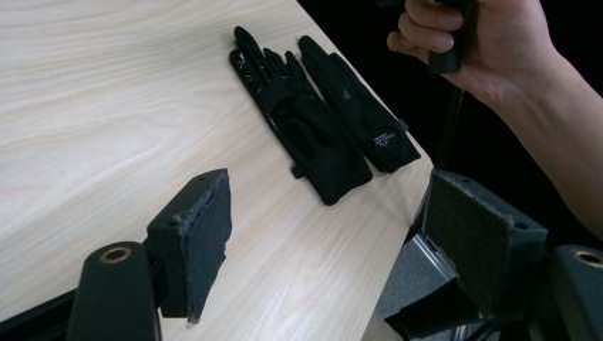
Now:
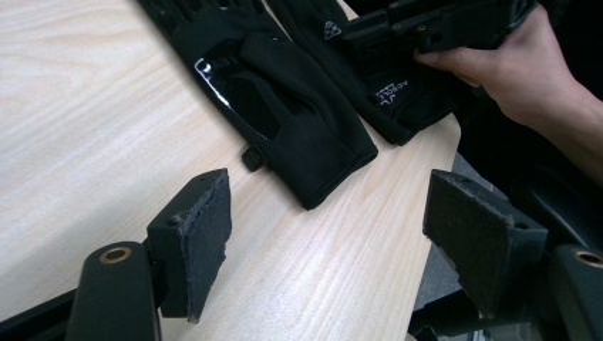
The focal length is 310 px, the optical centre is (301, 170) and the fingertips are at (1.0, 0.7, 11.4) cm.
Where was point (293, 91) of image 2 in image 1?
[322, 132]
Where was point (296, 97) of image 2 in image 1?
[324, 136]
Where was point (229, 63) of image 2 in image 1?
[286, 112]
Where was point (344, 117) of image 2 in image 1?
[352, 151]
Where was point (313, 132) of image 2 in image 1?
[334, 159]
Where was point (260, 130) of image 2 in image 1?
[303, 154]
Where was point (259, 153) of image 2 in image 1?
[302, 168]
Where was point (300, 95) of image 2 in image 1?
[327, 136]
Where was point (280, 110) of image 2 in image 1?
[315, 143]
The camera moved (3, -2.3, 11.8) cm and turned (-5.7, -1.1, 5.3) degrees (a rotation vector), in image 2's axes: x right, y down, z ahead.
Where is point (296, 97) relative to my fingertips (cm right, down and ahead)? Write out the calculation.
Same point in image 1: (324, 136)
Lens distortion: small
Without the rotation = (324, 136) rotated by (5.7, 1.1, -5.3) degrees = (326, 102)
Parallax in x = 326 - 296 = 30 px
Pixels from centre = 326 - 301 = 25 px
Depth = (focal length * move right - pixels from centre * move ahead) / parallax = (310 * 3 - 25 * 11.8) / 30 = (930 - 295) / 30 = 635 / 30 = 21.2 cm
Right of the camera = (x - centre x) * depth / focal length = (296 - 301) * 21.2 / 310 = -0.3 cm
Down from the camera = (y - centre y) * depth / focal length = (97 - 170) * 21.2 / 310 = -5.0 cm
From the fingertips = (right, down, depth) - fingertips = (-0.3, -5.0, 21.2) - (1.0, 0.7, 11.4) = (-1.3, -5.7, 9.8) cm
Between the fingers? no
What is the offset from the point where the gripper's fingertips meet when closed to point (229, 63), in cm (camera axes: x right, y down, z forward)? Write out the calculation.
Same point in image 1: (286, 112)
Lens distortion: small
Without the rotation = (286, 112) rotated by (5.7, 1.1, -5.3) degrees = (285, 81)
Parallax in x = 285 - 229 = 56 px
Pixels from centre = 285 - 301 = -16 px
Depth = (focal length * move right - pixels from centre * move ahead) / parallax = (310 * 3 - (-16) * 11.8) / 56 = (930 - (-188.8)) / 56 = 1118.8 / 56 = 20.0 cm
Right of the camera = (x - centre x) * depth / focal length = (229 - 301) * 20.0 / 310 = -4.6 cm
Down from the camera = (y - centre y) * depth / focal length = (63 - 170) * 20.0 / 310 = -6.9 cm
From the fingertips = (right, down, depth) - fingertips = (-4.6, -6.9, 20.0) - (1.0, 0.7, 11.4) = (-5.6, -7.6, 8.6) cm
Between the fingers? no
